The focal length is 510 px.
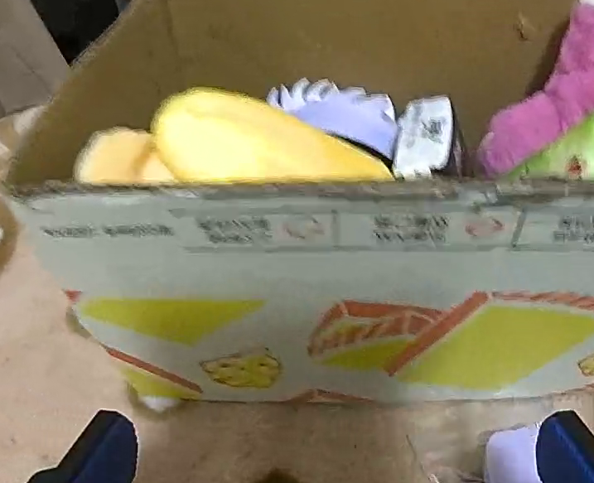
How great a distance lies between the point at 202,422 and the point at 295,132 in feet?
0.370

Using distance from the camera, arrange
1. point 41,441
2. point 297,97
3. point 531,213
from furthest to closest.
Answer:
point 297,97, point 41,441, point 531,213

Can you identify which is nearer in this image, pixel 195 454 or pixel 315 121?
pixel 195 454

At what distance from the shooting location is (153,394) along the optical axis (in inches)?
7.36

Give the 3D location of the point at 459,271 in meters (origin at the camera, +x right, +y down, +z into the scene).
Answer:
(0.039, 0.007, 0.118)

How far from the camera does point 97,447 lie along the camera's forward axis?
0.296 feet

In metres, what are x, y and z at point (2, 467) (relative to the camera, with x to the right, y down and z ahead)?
(-0.127, 0.093, 0.175)

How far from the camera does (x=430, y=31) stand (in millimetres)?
212

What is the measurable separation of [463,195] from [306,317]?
0.058m

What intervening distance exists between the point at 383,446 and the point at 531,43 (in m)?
0.188

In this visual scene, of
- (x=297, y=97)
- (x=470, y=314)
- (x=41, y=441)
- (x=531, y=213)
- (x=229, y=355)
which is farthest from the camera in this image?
(x=297, y=97)

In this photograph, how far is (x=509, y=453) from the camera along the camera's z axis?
0.154 meters

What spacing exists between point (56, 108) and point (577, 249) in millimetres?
146

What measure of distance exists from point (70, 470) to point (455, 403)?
0.141m

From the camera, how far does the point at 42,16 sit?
0.808 meters

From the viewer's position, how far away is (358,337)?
0.144 m

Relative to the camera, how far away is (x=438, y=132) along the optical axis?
17.9cm

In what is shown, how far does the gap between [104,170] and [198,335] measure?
5.6 cm

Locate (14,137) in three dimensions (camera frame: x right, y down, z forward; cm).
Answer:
(-22.9, -8.6, 36.2)

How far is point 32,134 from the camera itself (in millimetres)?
124

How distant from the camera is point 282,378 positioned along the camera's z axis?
16.7 centimetres

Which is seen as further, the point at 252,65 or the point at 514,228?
the point at 252,65

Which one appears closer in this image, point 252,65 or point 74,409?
point 74,409
